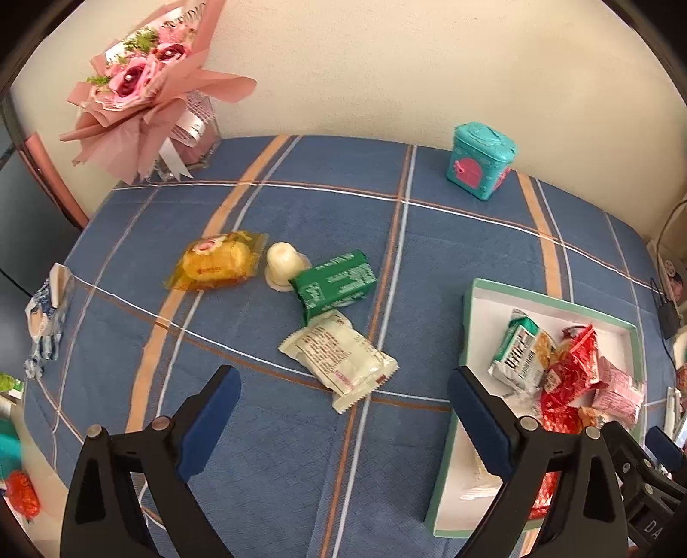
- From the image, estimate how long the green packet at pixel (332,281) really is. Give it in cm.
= 7.1
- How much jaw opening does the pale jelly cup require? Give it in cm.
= 3.5
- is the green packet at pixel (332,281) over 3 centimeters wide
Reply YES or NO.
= YES.
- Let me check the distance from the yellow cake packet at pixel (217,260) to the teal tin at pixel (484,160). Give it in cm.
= 33.0
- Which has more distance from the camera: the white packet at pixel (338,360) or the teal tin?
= teal tin
